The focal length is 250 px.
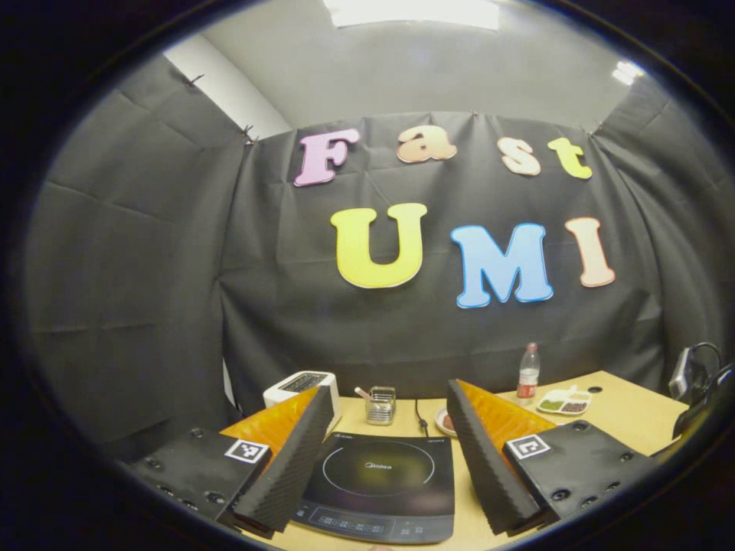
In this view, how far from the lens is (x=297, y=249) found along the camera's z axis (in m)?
0.922

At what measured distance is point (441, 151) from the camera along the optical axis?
938 millimetres

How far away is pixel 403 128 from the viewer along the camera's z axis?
102.9cm

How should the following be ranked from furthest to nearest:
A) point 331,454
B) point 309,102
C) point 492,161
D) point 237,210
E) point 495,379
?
point 309,102 > point 237,210 > point 492,161 > point 495,379 > point 331,454

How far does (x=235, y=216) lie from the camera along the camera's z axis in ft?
3.388

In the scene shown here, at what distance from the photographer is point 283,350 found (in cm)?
87.3

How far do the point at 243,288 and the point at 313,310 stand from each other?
1.126 feet

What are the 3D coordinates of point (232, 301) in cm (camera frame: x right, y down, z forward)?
(-58.2, 12.5, 93.2)

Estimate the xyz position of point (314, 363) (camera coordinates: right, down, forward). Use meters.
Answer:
(-0.204, 0.375, 0.849)

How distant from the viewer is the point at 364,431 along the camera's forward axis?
0.565m

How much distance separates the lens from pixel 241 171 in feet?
3.704

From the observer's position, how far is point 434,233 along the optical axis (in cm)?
84.2

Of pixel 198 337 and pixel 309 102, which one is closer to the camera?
pixel 198 337

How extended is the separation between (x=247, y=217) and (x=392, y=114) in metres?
0.997

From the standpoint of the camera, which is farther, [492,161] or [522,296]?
[492,161]

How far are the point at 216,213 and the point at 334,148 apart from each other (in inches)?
26.58

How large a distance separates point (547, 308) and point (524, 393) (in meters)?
0.360
